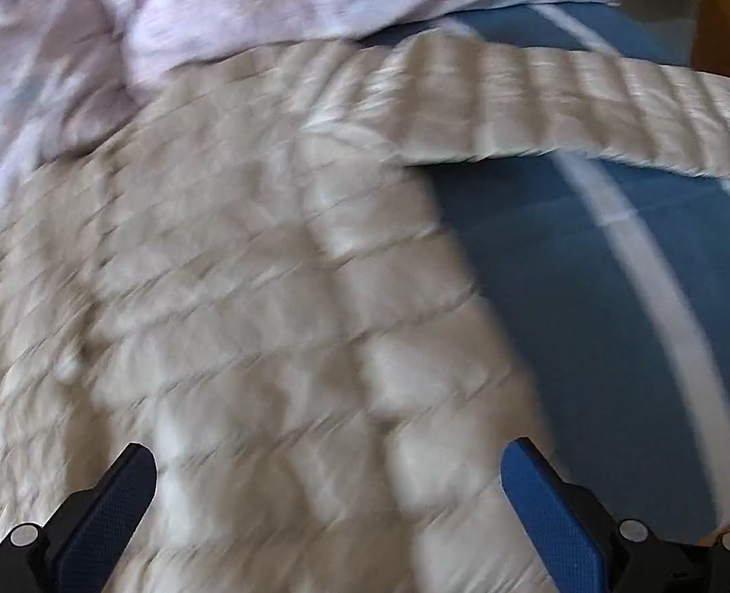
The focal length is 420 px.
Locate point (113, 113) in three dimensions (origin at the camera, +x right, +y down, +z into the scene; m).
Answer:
(-0.300, -0.232, 0.408)

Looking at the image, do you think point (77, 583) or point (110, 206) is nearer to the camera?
point (77, 583)

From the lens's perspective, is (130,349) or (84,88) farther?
(84,88)

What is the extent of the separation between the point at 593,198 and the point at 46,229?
0.534m

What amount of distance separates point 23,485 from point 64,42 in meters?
0.482

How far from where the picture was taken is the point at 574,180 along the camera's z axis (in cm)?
28.1

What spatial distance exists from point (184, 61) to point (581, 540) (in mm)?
491

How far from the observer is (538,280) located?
256 millimetres

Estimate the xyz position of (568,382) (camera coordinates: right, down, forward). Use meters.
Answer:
(0.124, 0.050, 0.227)

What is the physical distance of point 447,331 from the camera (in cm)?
22.6

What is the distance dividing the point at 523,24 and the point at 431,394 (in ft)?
1.375

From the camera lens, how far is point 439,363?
22.0 centimetres

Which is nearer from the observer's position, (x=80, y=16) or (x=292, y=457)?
(x=292, y=457)

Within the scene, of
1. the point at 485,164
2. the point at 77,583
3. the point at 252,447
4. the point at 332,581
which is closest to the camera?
the point at 77,583

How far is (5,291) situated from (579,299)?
56.1 cm

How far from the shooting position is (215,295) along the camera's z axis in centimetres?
27.4

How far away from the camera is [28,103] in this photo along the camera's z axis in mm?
350

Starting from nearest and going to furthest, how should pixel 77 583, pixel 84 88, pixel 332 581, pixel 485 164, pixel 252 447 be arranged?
pixel 77 583 < pixel 332 581 < pixel 252 447 < pixel 485 164 < pixel 84 88

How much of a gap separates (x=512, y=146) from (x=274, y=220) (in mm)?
181

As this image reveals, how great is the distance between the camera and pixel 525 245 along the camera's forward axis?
267 millimetres

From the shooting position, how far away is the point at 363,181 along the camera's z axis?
0.282 m

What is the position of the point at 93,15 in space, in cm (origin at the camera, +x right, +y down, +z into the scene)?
(-31.0, -34.8, 33.3)

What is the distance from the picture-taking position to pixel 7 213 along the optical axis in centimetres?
39.3
